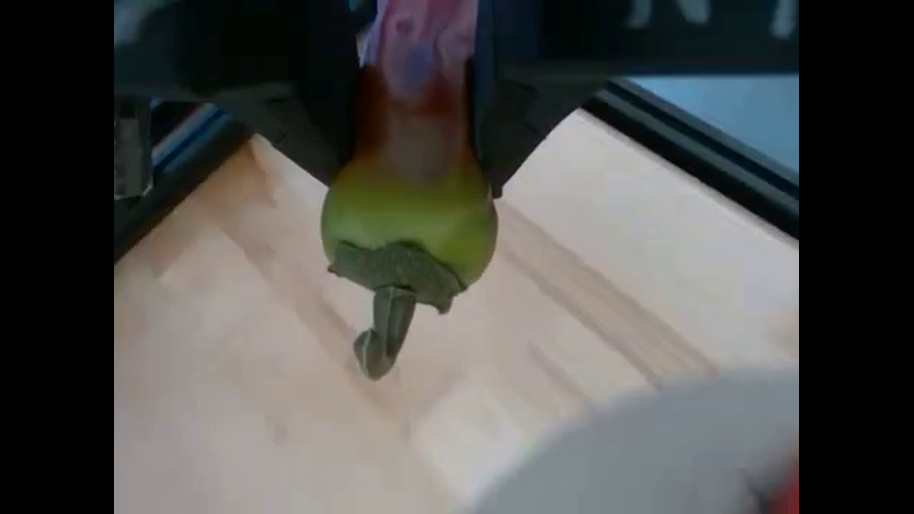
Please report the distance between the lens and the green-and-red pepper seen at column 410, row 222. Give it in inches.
3.1
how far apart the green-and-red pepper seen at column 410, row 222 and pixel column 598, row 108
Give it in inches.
8.2
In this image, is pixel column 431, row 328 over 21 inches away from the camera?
Nope
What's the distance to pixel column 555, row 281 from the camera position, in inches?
8.7
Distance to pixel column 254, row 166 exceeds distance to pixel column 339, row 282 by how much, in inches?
1.5
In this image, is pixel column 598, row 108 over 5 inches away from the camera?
Yep
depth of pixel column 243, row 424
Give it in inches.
8.8
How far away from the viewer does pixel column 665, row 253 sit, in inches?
8.5
